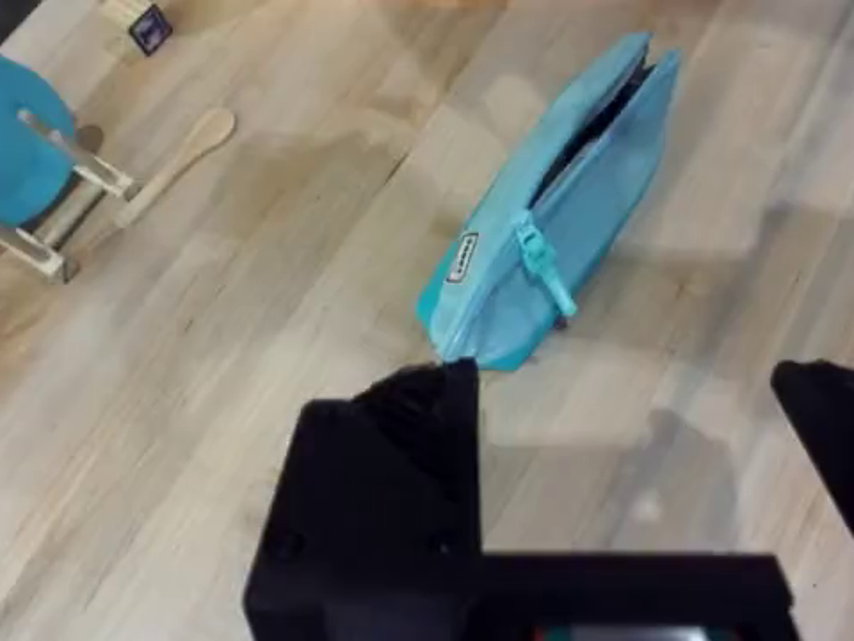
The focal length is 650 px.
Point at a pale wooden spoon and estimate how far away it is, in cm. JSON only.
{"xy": [214, 127], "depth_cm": 46.3}
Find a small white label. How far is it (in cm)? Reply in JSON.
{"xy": [459, 266], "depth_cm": 37.6}
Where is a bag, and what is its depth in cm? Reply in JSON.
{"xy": [550, 214], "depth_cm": 34.7}
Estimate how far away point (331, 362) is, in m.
0.418
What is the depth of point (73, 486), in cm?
40.2
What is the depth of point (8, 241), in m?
0.406
